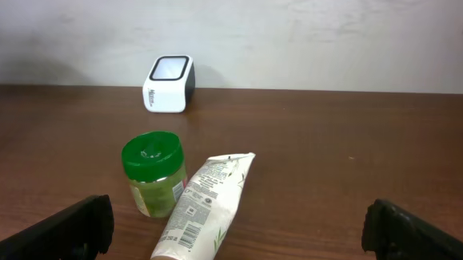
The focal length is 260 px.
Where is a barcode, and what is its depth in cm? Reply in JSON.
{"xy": [191, 233], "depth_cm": 23.7}
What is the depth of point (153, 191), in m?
0.279
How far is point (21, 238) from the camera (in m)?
0.063
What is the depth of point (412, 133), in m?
0.438
